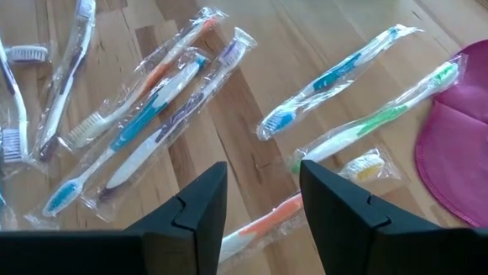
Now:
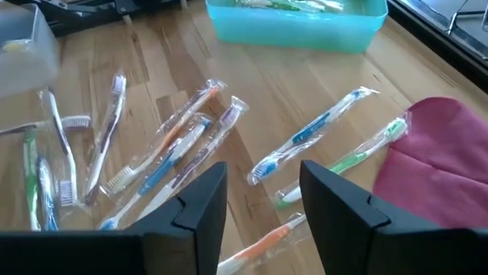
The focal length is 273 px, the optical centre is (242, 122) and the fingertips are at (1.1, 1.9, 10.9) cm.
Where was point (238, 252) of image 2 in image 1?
[244, 227]
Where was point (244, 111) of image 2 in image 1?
[251, 47]
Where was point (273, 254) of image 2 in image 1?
[289, 229]
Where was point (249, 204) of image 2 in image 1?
[257, 165]
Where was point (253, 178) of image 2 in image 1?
[263, 132]
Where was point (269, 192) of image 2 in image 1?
[283, 150]
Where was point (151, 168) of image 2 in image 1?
[128, 116]
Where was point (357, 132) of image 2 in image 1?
[394, 79]
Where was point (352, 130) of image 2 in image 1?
[388, 77]
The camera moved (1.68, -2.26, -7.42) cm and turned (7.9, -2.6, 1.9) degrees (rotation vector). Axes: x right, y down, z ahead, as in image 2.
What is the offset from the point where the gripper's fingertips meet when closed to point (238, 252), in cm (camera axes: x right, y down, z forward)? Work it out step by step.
Same point in image 1: (244, 227)
Lens distortion: small
With the camera's turn undone = (244, 227) rotated by (-7.9, 2.6, -1.9) degrees = (261, 273)
Parallax in x = 261 - 238 = 23 px
Pixels from centre = 261 - 242 = 19 px
Depth = (focal length * move right - pixels from centre * move ahead) / parallax = (273 * 1.68 - 19 * (-7.42)) / 23 = (458.64 - (-140.98)) / 23 = 599.62 / 23 = 26.1 cm
Right of the camera = (x - centre x) * depth / focal length = (238 - 242) * 26.1 / 273 = -0.4 cm
Down from the camera = (y - centre y) * depth / focal length = (252 - 122) * 26.1 / 273 = 12.4 cm
Offset = (right, down, depth) - fingertips = (-0.4, 12.4, 26.1) - (1.1, 1.9, 10.9) = (-1.5, 10.5, 15.2) cm
Between the fingers? no
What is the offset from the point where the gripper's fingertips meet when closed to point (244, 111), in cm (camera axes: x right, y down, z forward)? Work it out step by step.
Same point in image 1: (251, 47)
Lens distortion: small
With the camera's turn undone = (251, 47) rotated by (-7.9, 2.6, -1.9) degrees = (261, 86)
Parallax in y = 86 - 111 = -25 px
Pixels from centre = 86 - 122 = -36 px
Depth = (focal length * move down - pixels from centre * move ahead) / parallax = (273 * (-2.26) - (-36) * (-7.42)) / (-25) = (-616.98 - 267.12) / (-25) = -884.1 / (-25) = 35.4 cm
Right of the camera = (x - centre x) * depth / focal length = (244 - 242) * 35.4 / 273 = 0.3 cm
Down from the camera = (y - centre y) * depth / focal length = (111 - 122) * 35.4 / 273 = -1.4 cm
Offset = (right, down, depth) - fingertips = (0.3, -1.4, 35.4) - (1.1, 1.9, 10.9) = (-0.8, -3.3, 24.5) cm
Between the fingers? no
